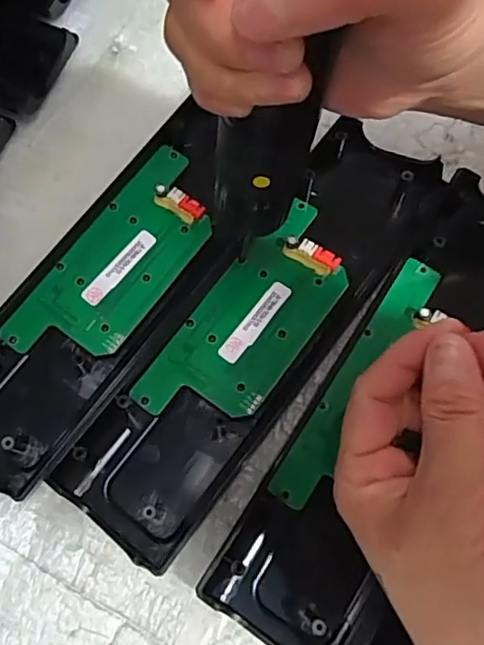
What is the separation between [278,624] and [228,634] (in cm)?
2.3

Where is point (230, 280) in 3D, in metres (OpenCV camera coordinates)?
(-0.010, -0.022, 0.300)

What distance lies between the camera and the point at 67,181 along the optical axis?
1.042ft

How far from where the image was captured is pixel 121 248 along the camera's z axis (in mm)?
298

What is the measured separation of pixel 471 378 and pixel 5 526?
0.696 feet

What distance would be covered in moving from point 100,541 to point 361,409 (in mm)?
138

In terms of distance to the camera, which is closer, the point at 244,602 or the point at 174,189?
the point at 244,602

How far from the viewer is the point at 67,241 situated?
297 mm

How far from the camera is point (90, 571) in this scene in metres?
0.26

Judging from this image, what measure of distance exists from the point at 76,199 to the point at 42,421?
12.5 cm

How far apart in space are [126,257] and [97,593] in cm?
16.4

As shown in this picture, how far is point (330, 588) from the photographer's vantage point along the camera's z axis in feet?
0.88

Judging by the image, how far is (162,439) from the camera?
27.5 cm

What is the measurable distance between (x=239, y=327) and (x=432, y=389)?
0.360 ft

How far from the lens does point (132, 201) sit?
11.98 inches

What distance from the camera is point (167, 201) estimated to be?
304mm

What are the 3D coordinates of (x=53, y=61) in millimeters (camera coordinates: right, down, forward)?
(-116, -156, 330)

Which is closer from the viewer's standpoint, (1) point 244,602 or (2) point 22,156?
(1) point 244,602

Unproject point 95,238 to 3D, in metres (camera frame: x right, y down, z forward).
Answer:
(-0.081, -0.045, 0.299)

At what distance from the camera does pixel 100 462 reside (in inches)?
10.56
